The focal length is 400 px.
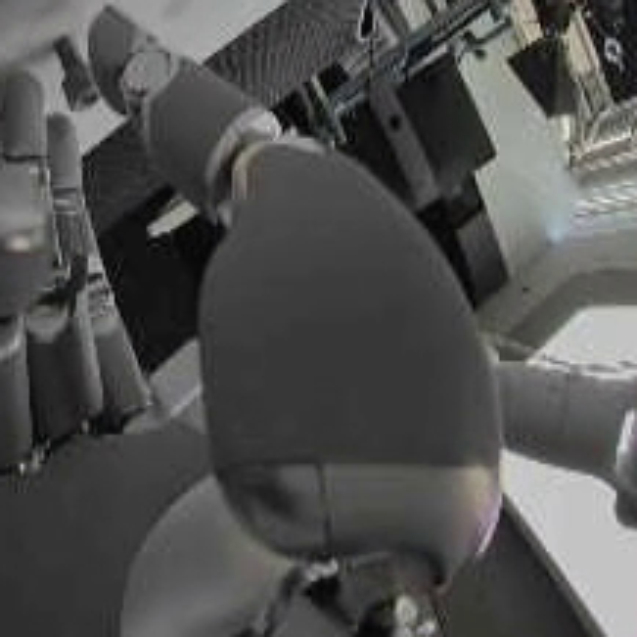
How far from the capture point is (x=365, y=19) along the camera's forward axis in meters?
0.444

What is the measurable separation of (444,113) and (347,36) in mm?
796

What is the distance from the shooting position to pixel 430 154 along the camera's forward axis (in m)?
1.188

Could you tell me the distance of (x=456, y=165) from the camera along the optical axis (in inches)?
46.65

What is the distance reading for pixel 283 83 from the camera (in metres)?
0.482

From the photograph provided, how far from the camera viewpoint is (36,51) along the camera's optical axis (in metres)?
0.088

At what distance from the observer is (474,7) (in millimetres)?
1031

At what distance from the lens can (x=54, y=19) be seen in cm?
8.2

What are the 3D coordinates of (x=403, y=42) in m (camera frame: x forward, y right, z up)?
(1.062, 0.291, 0.613)

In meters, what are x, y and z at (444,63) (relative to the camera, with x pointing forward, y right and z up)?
(1.135, 0.432, 0.589)

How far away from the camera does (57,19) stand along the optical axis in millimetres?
83

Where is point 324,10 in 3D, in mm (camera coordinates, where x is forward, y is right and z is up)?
(310, 19, 212)

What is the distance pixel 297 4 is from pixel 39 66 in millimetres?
215

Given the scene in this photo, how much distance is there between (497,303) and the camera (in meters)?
3.420
